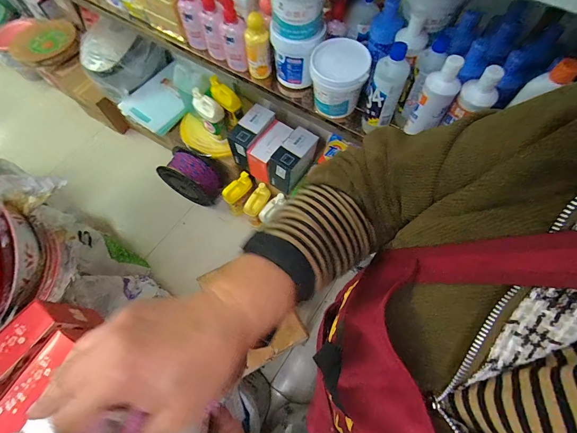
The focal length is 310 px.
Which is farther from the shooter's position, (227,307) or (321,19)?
(321,19)

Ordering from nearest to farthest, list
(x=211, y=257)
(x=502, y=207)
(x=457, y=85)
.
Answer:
(x=502, y=207)
(x=457, y=85)
(x=211, y=257)

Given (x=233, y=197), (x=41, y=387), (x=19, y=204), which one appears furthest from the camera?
(x=233, y=197)

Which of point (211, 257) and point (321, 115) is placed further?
point (211, 257)

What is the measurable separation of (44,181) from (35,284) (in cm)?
29.2

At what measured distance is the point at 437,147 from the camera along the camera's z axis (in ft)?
0.896

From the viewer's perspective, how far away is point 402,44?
572 mm

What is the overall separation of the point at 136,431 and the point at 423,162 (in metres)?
0.296

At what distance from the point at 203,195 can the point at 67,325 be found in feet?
2.495

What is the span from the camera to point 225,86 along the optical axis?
116.5 centimetres

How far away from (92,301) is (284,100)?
84.9 centimetres

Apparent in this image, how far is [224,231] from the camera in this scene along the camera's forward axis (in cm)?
149.1

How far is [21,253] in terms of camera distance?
71.0cm

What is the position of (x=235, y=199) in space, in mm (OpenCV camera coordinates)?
(-233, -74, 1353)

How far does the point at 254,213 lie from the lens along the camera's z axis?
1317 millimetres

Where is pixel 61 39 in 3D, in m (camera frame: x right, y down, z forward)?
(-1.211, -0.942, 1.631)

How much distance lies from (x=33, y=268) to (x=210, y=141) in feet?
2.697

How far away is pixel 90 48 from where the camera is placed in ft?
4.390

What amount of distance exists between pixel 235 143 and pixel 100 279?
67.7 centimetres

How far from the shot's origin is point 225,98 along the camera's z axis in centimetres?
117.7

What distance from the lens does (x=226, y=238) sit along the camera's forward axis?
149.8 centimetres

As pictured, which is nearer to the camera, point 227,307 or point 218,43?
point 227,307

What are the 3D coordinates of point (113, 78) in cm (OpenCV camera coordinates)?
(-76.6, -60.5, 134.1)
